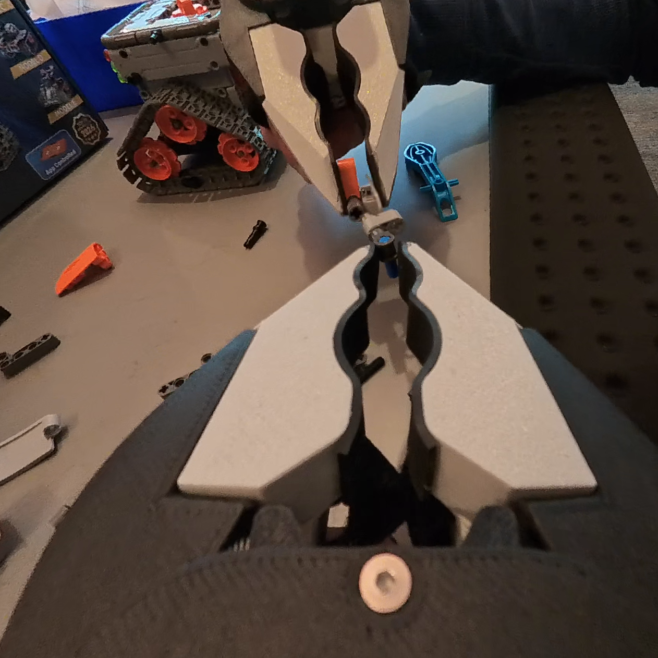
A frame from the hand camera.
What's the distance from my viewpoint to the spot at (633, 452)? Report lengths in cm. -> 6.3
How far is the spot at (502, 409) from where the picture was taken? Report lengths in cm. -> 7.3
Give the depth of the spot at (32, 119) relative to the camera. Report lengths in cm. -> 42.0
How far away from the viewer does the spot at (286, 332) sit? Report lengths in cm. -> 9.7
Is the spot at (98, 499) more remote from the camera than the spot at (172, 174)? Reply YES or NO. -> NO
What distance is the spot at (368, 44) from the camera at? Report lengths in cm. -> 18.7
